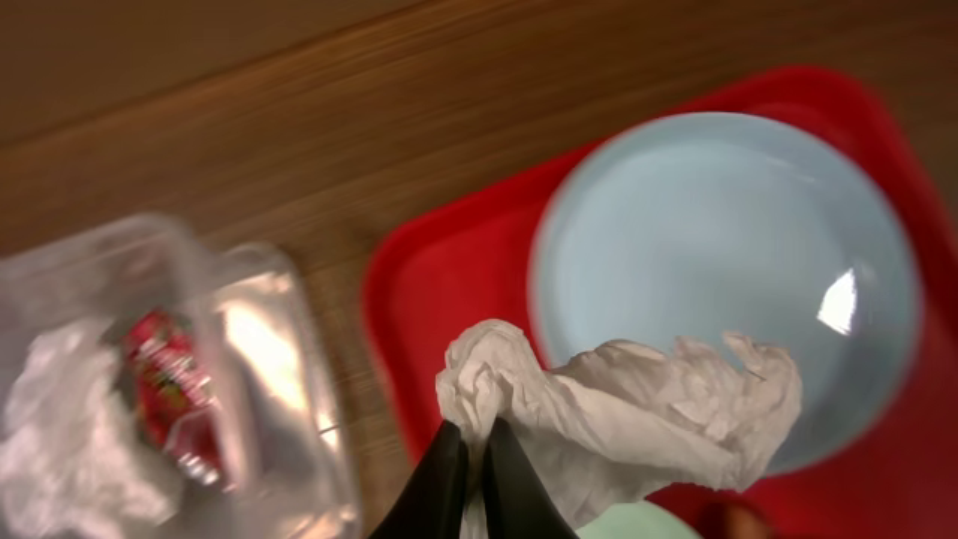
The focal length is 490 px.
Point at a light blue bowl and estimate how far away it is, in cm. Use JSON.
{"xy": [720, 229], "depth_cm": 26.6}
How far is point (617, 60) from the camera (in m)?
0.286
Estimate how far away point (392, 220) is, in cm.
29.0
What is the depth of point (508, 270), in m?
0.278
